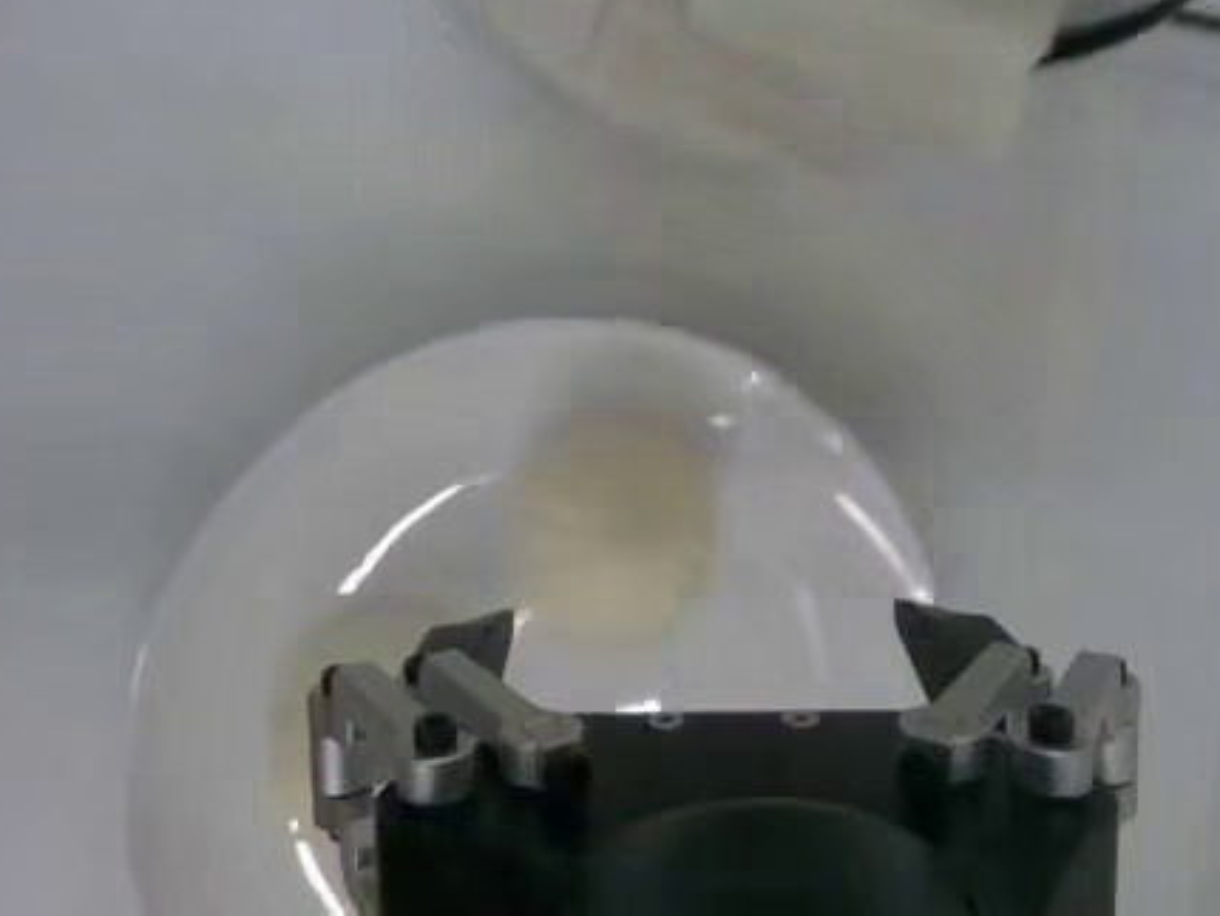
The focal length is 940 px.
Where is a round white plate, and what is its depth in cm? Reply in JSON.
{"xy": [412, 520], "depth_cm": 35.2}
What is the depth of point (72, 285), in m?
0.323
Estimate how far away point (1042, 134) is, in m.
0.449
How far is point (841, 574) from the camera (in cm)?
39.9
